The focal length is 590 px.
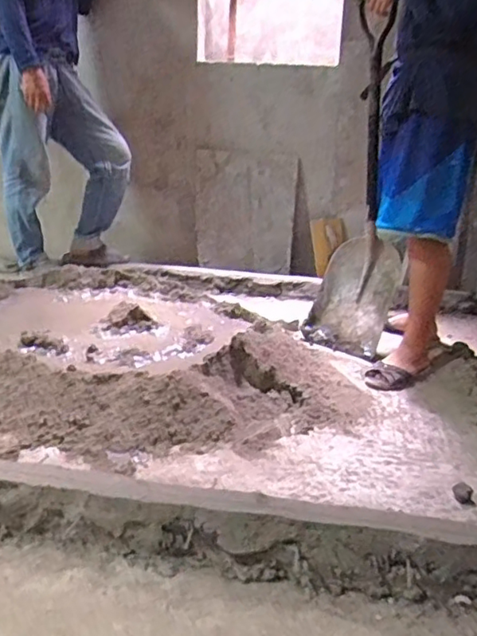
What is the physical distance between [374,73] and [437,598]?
4.333 feet

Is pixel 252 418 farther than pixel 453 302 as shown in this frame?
No

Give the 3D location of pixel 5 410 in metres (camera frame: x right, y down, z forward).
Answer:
(-0.511, 0.204, 1.305)

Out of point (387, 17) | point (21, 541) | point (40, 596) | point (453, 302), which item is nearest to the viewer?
point (40, 596)

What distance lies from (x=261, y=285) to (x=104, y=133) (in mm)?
826

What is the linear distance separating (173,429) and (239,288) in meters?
1.107

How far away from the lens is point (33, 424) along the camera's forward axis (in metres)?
1.284

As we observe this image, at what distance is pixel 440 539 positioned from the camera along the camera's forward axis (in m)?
0.889

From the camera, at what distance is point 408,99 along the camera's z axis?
1492mm

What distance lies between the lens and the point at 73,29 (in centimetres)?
221.8

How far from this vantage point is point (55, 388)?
1.332 meters

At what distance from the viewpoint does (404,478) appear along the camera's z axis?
117.8 cm

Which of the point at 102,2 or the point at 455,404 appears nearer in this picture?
the point at 455,404

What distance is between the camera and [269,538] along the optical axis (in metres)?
0.918

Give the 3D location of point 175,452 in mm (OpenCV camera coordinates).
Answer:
(-132, 283, 1240)

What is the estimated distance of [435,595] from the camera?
86.4 cm

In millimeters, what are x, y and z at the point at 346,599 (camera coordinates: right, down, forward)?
(161, 419, 864)

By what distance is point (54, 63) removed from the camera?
211.2 centimetres

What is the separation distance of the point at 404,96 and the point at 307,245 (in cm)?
94.4

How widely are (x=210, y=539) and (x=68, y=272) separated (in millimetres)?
1332

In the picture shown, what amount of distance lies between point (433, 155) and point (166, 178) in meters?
1.283

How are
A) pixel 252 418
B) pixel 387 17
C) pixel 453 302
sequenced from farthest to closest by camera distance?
pixel 453 302 > pixel 387 17 > pixel 252 418

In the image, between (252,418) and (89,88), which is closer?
(252,418)
